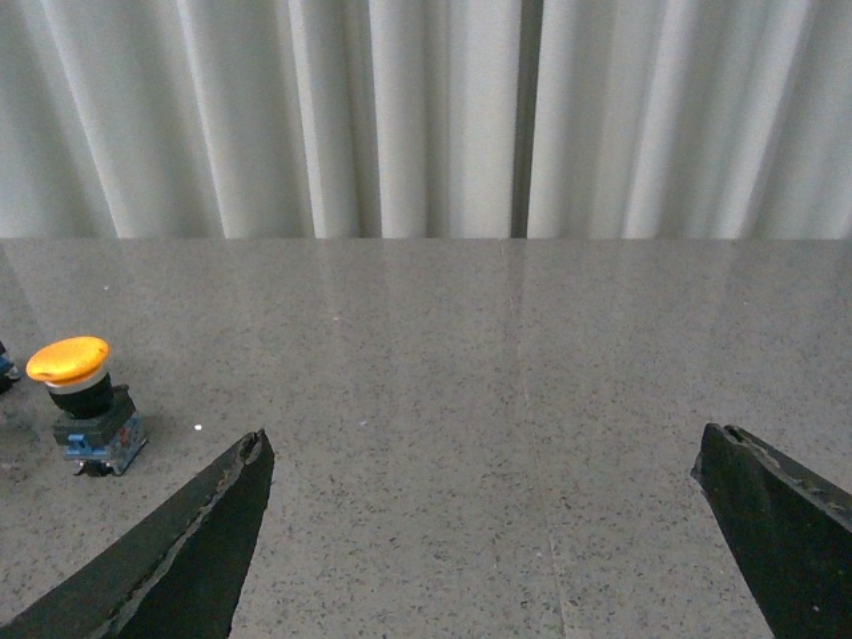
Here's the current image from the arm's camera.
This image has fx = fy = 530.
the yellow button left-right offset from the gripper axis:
Left by 0.199 metres
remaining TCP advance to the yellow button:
0.155 metres
